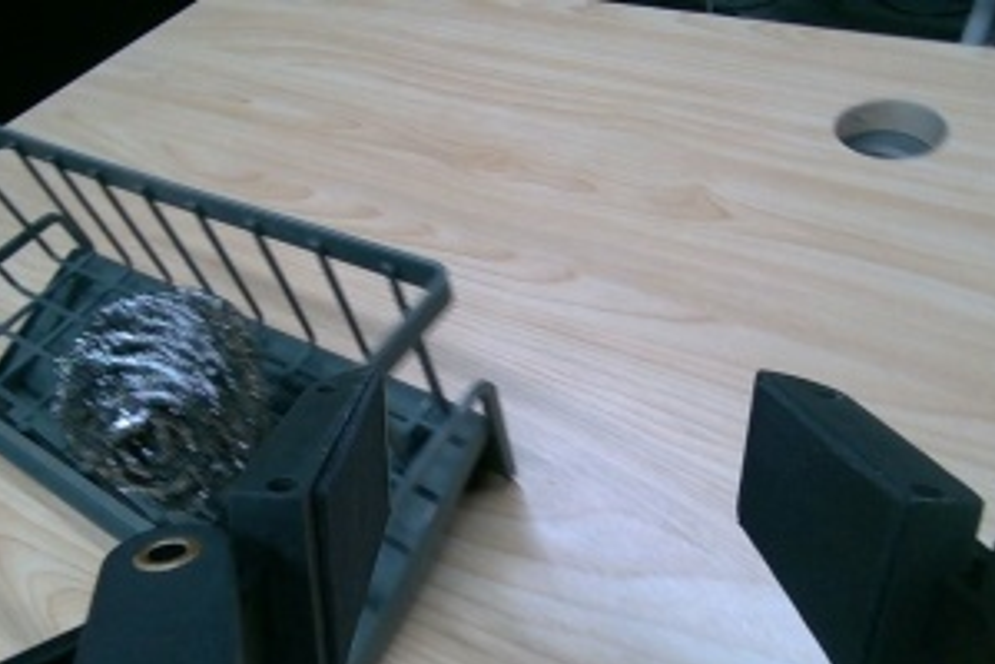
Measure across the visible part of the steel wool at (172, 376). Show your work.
Real span ≈ 5.7 cm
Opposite edges: (110, 481), (219, 299)
Apparent span = sqrt((219 - 110)^2 + (481 - 299)^2) = 212 px
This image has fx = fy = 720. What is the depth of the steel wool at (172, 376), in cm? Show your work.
Distance from the camera = focal length * real span / apparent span = 720 * 5.7 / 212 = 19.4 cm
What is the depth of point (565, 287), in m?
0.316
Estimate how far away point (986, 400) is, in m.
0.252
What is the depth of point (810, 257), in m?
0.304
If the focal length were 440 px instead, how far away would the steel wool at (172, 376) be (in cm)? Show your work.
Distance from the camera = focal length * real span / apparent span = 440 * 5.7 / 212 = 11.8 cm
